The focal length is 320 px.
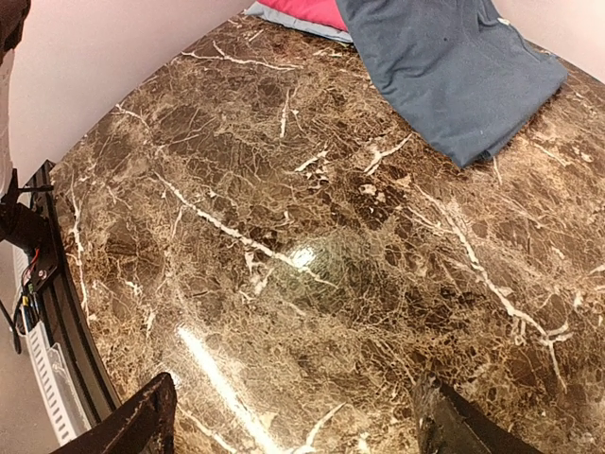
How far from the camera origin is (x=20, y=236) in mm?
357

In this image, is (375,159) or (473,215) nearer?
(473,215)

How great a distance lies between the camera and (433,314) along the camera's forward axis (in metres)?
0.236

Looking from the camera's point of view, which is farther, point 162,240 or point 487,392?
point 162,240

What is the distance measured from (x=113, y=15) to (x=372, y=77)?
48.6 cm

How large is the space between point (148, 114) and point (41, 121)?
0.858ft

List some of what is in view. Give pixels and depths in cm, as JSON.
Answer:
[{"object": "navy garment", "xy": [454, 76], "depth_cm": 31.0}]

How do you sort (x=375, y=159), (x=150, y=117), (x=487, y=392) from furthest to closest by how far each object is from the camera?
1. (x=150, y=117)
2. (x=375, y=159)
3. (x=487, y=392)

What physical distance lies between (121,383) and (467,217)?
1.230 ft

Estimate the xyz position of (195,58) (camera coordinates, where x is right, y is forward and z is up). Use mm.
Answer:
(-180, 516, 308)

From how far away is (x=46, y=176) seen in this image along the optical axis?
1.643 ft

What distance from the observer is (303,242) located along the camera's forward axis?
0.295 meters

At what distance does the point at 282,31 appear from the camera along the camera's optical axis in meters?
0.479

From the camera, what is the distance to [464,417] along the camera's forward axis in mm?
62

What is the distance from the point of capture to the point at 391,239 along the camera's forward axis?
0.896 ft

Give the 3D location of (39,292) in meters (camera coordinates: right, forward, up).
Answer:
(-0.369, 0.362, -0.094)

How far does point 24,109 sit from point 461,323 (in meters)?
0.743

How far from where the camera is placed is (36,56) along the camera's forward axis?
0.394 metres
